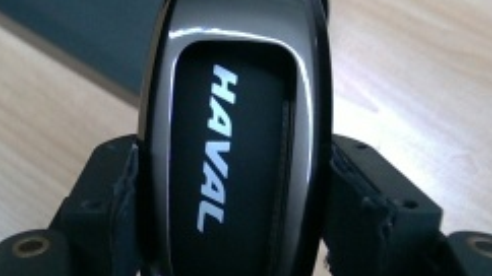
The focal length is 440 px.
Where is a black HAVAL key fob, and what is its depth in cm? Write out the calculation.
Pixel: (234, 136)
Opposite edges: (141, 149), (328, 149)
Size in pixels = 328 − 141 = 187 px
True size ≈ 3.9 cm
Depth = focal length × true size ÷ size in pixels = 440 × 3.9 ÷ 187 = 9.2 cm
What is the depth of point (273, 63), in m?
0.089
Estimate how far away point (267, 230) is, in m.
0.093
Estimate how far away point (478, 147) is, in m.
0.319
